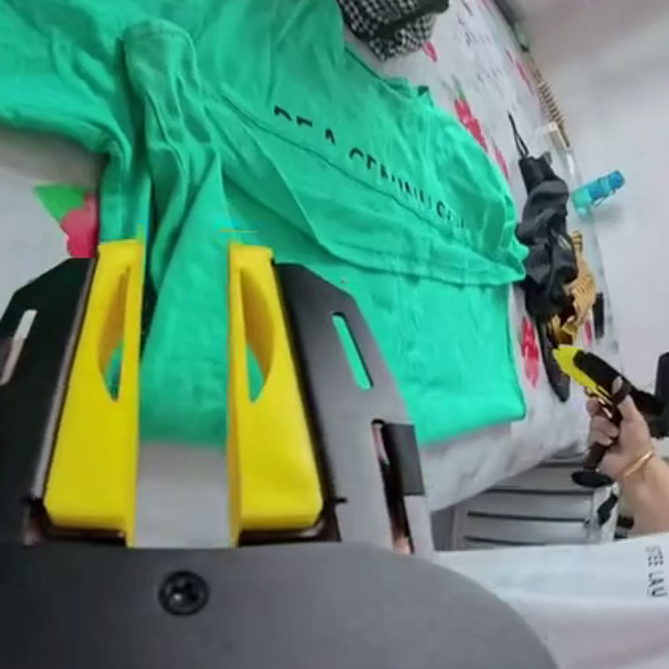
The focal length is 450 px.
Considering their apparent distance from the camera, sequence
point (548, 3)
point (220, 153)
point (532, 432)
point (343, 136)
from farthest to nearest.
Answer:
1. point (548, 3)
2. point (532, 432)
3. point (343, 136)
4. point (220, 153)

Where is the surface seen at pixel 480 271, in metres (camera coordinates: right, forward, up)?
(0.217, 0.658, 0.085)

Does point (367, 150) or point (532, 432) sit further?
point (532, 432)

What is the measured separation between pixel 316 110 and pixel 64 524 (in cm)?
44.7

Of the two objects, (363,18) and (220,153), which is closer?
(220,153)

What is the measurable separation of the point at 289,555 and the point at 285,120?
395mm

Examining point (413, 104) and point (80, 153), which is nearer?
point (80, 153)

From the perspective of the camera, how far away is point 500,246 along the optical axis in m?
0.72

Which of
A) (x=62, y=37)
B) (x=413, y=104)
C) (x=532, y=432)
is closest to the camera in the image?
(x=62, y=37)

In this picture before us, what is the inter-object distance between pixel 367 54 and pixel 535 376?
2.317 feet

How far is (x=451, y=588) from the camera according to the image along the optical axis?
6.1 centimetres

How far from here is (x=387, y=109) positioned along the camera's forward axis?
21.35 inches

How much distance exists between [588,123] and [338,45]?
6.640 feet

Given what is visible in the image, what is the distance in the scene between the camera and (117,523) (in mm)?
61

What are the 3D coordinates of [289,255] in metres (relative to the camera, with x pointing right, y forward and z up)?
(-0.036, 0.363, 0.064)

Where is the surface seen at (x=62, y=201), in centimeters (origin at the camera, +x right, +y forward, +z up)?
(-15.8, 22.2, 7.6)

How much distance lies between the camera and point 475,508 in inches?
86.21

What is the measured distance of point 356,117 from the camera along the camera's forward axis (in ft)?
1.57

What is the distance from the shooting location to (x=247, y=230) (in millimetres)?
334

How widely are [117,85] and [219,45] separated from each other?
133 millimetres

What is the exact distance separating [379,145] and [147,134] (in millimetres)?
322

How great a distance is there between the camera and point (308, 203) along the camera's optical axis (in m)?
0.39

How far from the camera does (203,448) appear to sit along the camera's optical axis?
0.28 m
